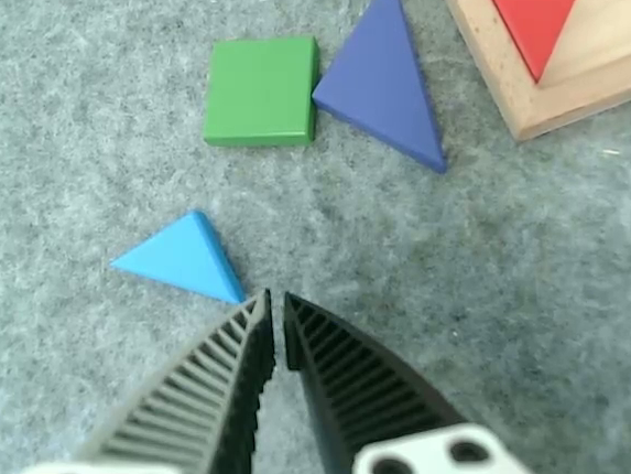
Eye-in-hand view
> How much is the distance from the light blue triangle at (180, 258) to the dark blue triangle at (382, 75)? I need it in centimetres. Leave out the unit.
8.3
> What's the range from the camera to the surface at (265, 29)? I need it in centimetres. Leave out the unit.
17.2
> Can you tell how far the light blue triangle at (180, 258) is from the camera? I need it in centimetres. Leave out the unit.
15.0
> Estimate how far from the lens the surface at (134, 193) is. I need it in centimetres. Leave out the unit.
16.6
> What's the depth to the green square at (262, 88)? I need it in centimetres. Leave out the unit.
16.0
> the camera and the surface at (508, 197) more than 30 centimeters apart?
No.
